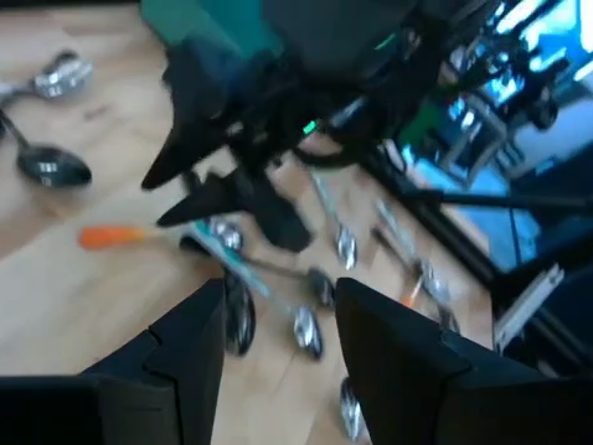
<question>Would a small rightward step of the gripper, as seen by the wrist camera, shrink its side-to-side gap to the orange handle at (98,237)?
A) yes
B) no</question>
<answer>B) no</answer>
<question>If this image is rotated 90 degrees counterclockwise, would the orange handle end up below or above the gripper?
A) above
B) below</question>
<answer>B) below</answer>
